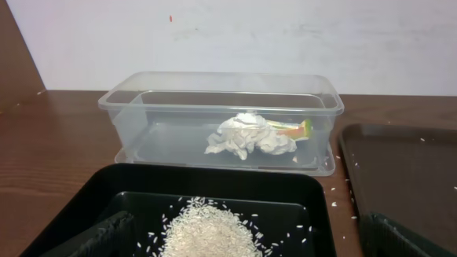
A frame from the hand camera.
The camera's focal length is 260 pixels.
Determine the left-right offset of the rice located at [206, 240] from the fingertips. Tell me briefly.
Looks like 43 mm to the left.
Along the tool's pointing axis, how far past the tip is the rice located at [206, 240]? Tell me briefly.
121 mm or so.
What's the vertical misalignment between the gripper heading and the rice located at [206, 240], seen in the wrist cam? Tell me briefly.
Around 147 mm down, I think.
